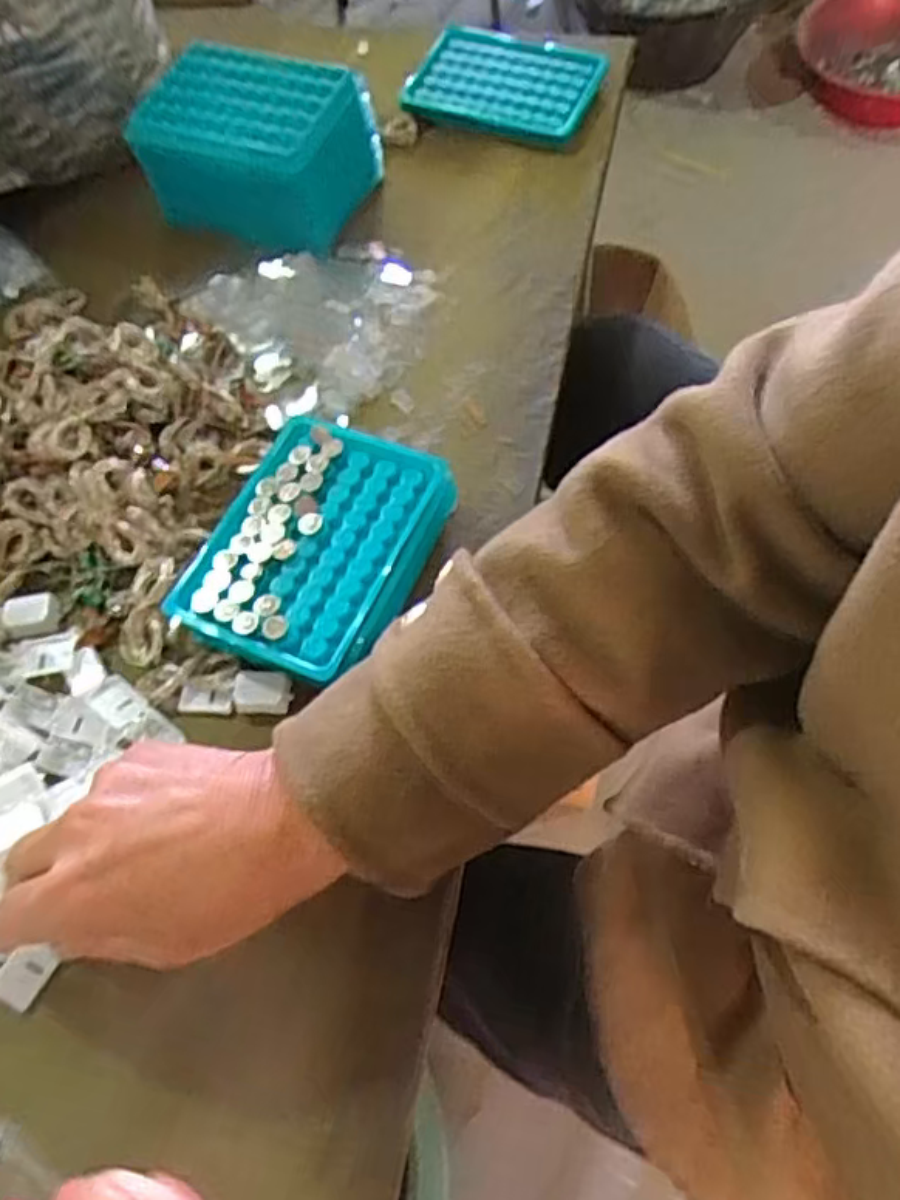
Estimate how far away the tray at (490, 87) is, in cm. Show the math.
Edges: (415, 70), (593, 105)
Actual size ~ 13.3 cm
Size in pixels = sqrt((593 - 415)**2 + (105 - 70)**2) = 181 px
Focal length ~ 860 px
Depth = focal length * actual size / size in pixels = 860 * 13.3 / 181 = 63.2 cm
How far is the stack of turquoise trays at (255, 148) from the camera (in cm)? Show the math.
Edges: (128, 145), (382, 145)
Actual size ~ 16.6 cm
Size in pixels = 382 - 128 = 254 px
Depth = focal length * actual size / size in pixels = 860 * 16.6 / 254 = 56.2 cm
